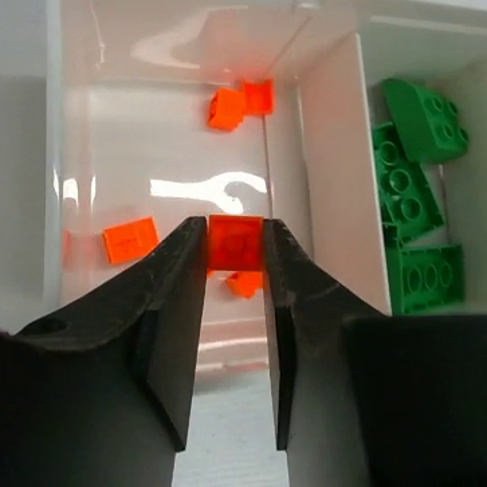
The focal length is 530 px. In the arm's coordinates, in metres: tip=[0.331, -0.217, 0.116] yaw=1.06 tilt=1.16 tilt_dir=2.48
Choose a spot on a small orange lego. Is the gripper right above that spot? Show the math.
Small orange lego: pixel (132, 239)
Spot straight below the gripper: (241, 229)
Offset right in the picture ~ -0.022 m
Offset up in the picture ~ 0.008 m
Picture right, in the arm's axes = (cos(yaw), sin(yaw)) = (cos(1.06), sin(1.06)) = (0.489, 0.872)
Picture up, in the arm's axes = (-sin(yaw), cos(yaw)) = (-0.872, 0.489)
Move = offset right * picture right + offset up * picture up = -0.022 * (0.489, 0.872) + 0.008 * (-0.872, 0.489) = (-0.018, -0.015) m
Goal = tip + move = (0.331, -0.217) + (-0.018, -0.015) = (0.313, -0.232) m
Distance to move = sqrt((-0.018)**2 + (-0.015)**2) = 0.023 m
Lined up (within 0.02 m)? 0.023 >= 0.02, so no
